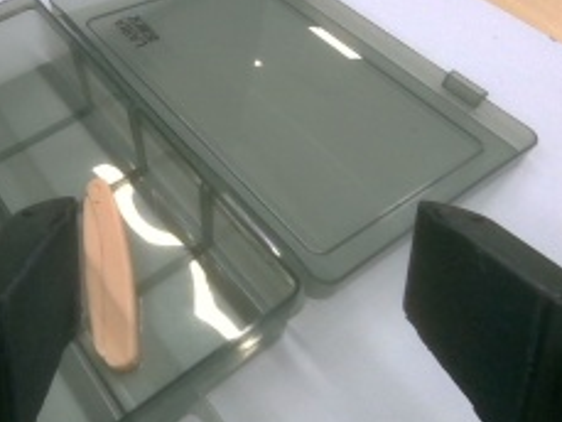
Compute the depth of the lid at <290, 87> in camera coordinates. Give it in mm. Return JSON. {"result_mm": 271}
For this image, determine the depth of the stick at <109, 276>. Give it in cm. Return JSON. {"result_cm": 19.7}
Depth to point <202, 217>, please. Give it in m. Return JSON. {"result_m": 0.203}
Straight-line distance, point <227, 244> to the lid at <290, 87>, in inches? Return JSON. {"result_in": 3.9}
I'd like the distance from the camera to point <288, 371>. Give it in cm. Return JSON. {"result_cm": 19.6}
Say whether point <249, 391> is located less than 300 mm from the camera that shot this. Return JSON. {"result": true}
